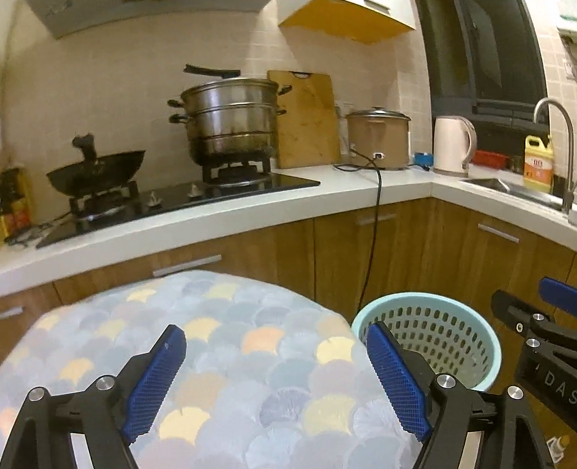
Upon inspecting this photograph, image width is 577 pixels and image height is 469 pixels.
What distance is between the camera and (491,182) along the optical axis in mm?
837

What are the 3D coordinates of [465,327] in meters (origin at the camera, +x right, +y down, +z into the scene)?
(0.344, 0.171, 0.415)

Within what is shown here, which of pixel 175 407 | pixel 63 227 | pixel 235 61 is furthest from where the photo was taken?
pixel 235 61

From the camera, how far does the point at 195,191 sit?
58.6 centimetres

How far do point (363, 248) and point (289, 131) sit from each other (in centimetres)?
62.9

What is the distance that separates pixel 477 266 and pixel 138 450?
0.886 m

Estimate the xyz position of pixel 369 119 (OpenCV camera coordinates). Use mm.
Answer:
(309, -438, 927)

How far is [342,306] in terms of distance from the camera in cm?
75.7

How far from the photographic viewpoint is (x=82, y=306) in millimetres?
366

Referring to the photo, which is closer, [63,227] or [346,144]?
[63,227]

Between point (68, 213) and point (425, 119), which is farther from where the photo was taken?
point (425, 119)

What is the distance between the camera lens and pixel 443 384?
2.59 inches

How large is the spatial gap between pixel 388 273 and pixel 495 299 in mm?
717

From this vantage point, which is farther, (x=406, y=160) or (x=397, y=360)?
(x=406, y=160)

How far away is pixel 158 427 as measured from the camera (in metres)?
0.195

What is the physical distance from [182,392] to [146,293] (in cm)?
23.0

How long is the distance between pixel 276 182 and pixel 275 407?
23.35 inches

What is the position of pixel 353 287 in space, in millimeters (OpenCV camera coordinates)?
(188, 149, 752)

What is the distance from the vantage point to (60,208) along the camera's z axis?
76.2 centimetres

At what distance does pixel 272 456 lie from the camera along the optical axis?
0.575ft

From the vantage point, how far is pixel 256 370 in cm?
27.4

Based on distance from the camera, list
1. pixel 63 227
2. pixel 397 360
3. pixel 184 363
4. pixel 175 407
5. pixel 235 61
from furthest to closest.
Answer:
pixel 235 61 > pixel 63 227 > pixel 184 363 > pixel 175 407 > pixel 397 360

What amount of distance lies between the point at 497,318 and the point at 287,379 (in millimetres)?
219
